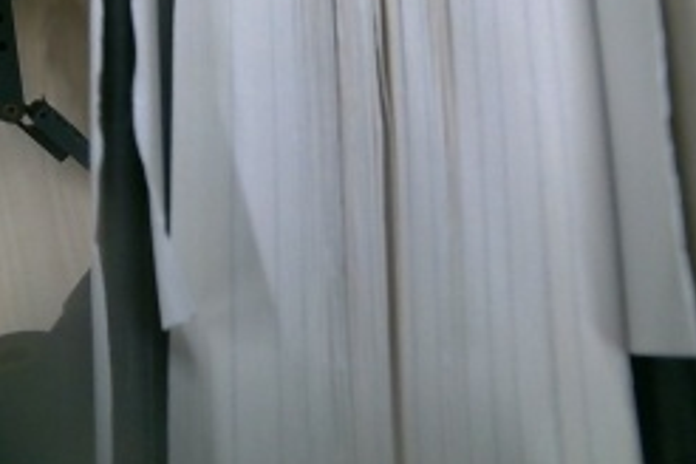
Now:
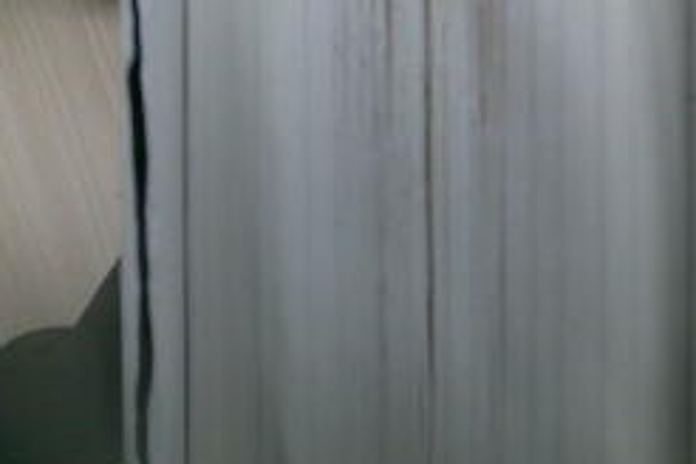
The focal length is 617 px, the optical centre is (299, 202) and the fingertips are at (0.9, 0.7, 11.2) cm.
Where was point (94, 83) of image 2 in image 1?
[52, 248]
